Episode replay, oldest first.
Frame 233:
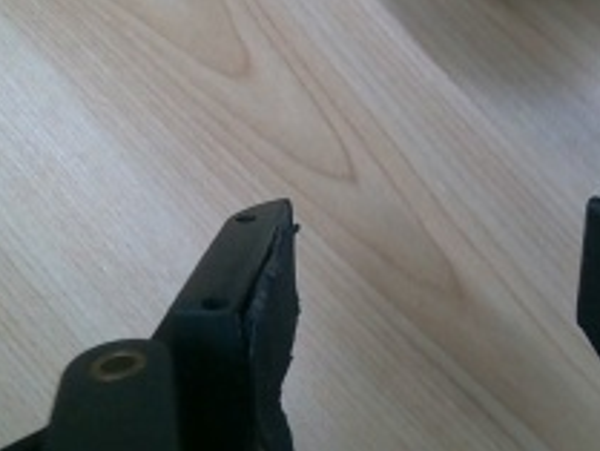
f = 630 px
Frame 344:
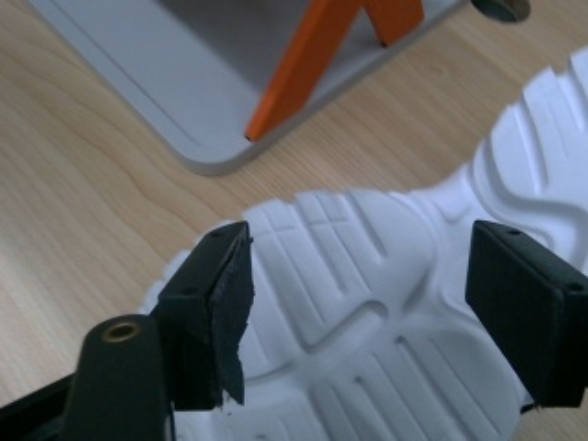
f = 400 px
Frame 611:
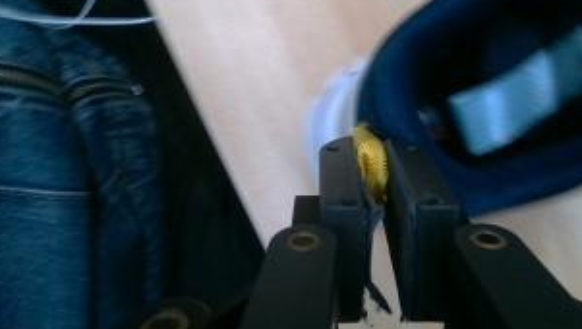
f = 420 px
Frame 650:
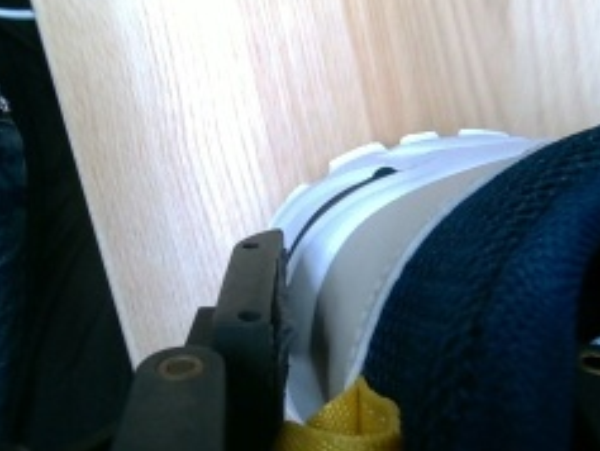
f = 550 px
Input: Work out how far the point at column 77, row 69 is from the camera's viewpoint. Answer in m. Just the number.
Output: 0.155
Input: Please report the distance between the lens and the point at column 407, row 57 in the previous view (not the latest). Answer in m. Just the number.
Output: 0.107
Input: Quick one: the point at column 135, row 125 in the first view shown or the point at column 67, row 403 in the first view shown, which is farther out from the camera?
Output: point at column 135, row 125 in the first view shown
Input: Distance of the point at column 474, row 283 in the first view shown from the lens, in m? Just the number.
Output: 0.154
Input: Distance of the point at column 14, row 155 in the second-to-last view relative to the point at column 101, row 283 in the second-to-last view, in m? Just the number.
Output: 0.080
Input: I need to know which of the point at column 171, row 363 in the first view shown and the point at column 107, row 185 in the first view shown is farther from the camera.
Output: point at column 107, row 185 in the first view shown
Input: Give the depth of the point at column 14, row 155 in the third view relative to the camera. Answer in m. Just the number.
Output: 0.220
